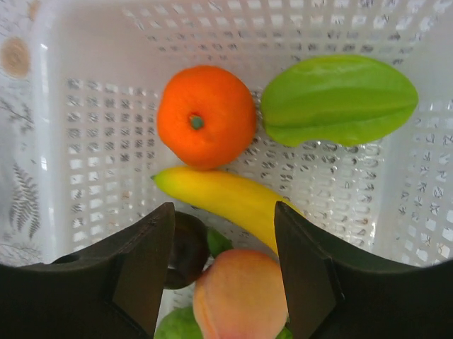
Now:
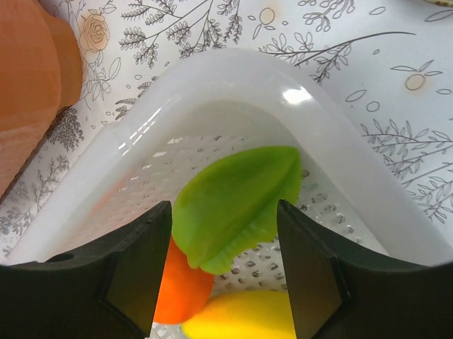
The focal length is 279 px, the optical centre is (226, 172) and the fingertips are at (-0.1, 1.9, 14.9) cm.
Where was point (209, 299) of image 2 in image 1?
[214, 168]
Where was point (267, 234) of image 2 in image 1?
[354, 140]
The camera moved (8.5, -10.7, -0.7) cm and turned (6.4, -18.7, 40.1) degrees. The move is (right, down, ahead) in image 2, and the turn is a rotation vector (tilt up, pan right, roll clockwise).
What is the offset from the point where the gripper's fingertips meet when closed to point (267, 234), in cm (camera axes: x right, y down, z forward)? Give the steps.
In image 1: (354, 140)
Lens distortion: small
Corrected for the turn = (354, 140) rotated by (-6.4, 18.7, -40.1) degrees = (420, 43)
Disparity in y = 43 - 234 = -191 px
Pixels from centre = 43 - 172 = -129 px
Depth = (focal length × move down - pixels from centre × move ahead) / disparity = (279 × (-10.7) - (-129) × (-0.7)) / (-191) = (-2985.3 - 90.3) / (-191) = -3075.6 / (-191) = 16.1 cm
Right of the camera = (x - centre x) × depth / focal length = (267 - 226) × 16.1 / 279 = 2.4 cm
Down from the camera = (y - centre y) × depth / focal length = (234 - 172) × 16.1 / 279 = 3.6 cm
From the fingertips = (right, down, depth) - fingertips = (2.4, 3.6, 16.1) - (-0.1, 1.9, 14.9) = (2.5, 1.7, 1.2) cm
Is that point where the fingertips would close? no
